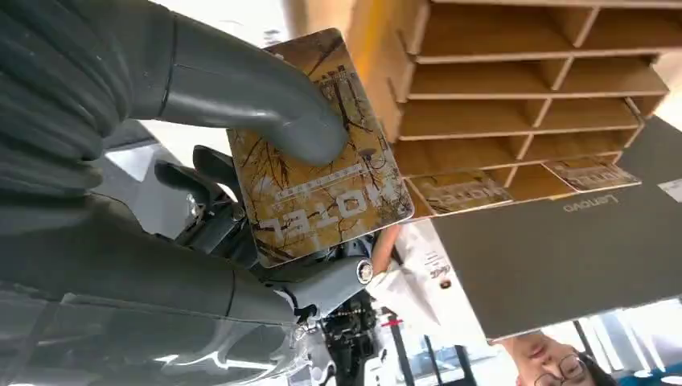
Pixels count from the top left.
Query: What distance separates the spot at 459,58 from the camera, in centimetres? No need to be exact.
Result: Approx. 19 centimetres
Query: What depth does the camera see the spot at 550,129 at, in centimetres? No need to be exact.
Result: Approx. 23 centimetres
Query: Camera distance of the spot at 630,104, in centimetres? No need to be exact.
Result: Approx. 25 centimetres
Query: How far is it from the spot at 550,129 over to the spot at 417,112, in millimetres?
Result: Approx. 91 millimetres
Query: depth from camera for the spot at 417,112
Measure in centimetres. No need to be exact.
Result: Approx. 23 centimetres
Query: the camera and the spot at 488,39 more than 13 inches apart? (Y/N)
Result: N
